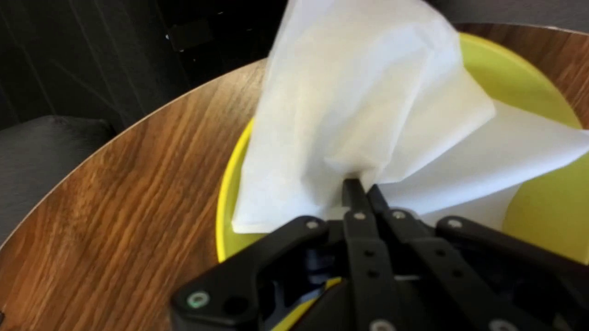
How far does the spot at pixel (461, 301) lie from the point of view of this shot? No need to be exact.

It's about 8 cm away.

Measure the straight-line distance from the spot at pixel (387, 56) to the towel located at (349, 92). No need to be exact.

I'd say 2 cm.

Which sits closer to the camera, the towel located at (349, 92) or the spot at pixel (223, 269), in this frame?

The spot at pixel (223, 269) is nearer.

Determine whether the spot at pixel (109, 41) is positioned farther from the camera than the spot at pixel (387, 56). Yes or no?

Yes

